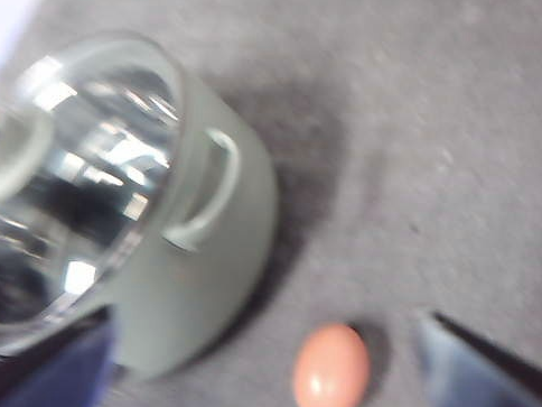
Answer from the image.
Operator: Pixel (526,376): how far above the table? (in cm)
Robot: About 22.5cm
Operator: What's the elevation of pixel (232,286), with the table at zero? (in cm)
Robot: About 4.6cm
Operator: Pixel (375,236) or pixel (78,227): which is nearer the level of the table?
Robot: Pixel (375,236)
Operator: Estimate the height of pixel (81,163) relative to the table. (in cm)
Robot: About 8.5cm
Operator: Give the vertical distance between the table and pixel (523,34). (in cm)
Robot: About 0.0cm
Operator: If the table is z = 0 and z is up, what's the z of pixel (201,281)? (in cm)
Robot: About 7.6cm
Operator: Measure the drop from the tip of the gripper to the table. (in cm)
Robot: About 20.2cm
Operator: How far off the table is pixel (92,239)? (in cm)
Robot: About 4.4cm
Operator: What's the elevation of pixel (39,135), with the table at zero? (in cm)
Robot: About 16.5cm
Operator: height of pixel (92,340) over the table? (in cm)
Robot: About 25.0cm
